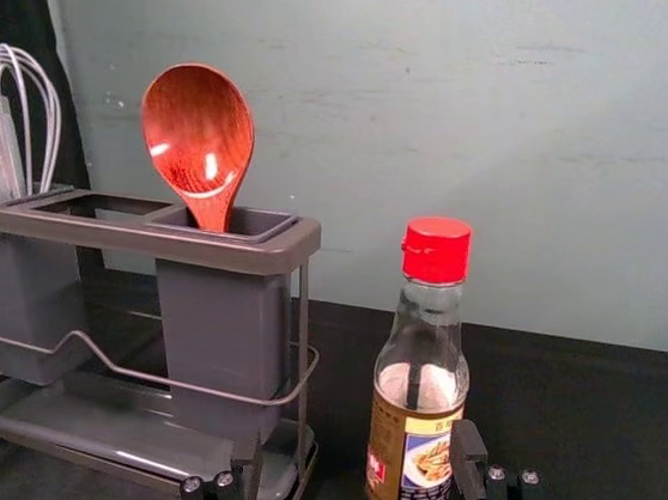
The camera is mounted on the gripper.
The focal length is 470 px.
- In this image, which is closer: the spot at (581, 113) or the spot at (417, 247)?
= spot at (417, 247)
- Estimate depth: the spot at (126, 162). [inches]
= 34.0
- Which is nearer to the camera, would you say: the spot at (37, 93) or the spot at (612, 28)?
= spot at (612, 28)
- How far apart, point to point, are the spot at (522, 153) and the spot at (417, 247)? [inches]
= 22.5
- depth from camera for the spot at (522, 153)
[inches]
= 27.6
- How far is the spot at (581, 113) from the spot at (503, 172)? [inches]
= 5.0
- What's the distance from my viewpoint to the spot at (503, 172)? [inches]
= 28.2
